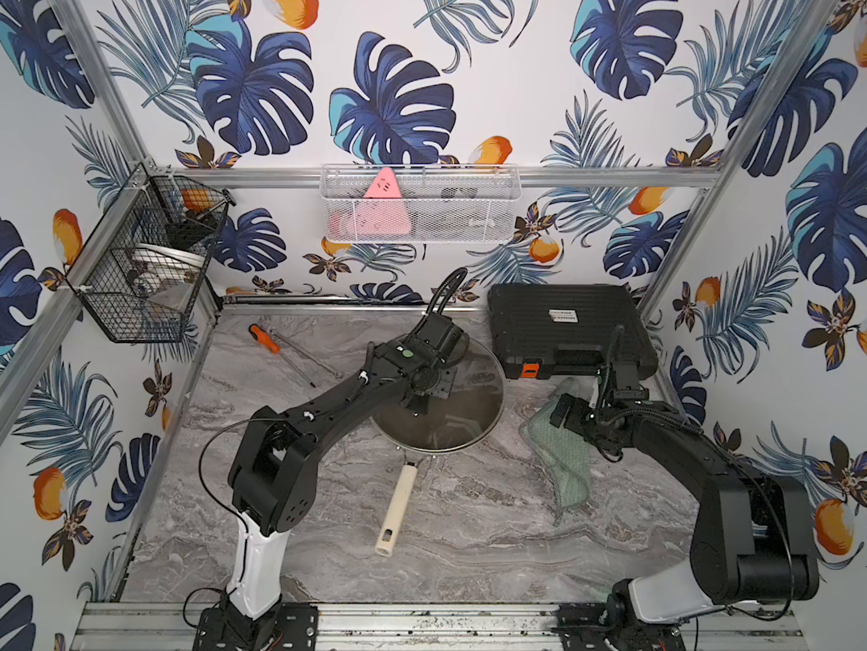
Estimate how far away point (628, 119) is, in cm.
87.0
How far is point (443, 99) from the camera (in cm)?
83.8
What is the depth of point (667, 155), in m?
0.93
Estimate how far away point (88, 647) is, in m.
0.75
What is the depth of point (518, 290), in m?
1.20
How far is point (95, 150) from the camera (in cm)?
81.9
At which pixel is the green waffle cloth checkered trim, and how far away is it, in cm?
(566, 455), 94.4 cm
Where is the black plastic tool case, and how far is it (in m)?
(549, 329), 1.113 m
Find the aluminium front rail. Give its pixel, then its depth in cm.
(107, 630), 77.5 cm
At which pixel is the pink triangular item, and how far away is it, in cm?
(381, 209), 93.2 cm
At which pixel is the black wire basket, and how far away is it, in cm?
(139, 276), 85.9 cm
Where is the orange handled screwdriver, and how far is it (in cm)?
(255, 331), 116.2 cm
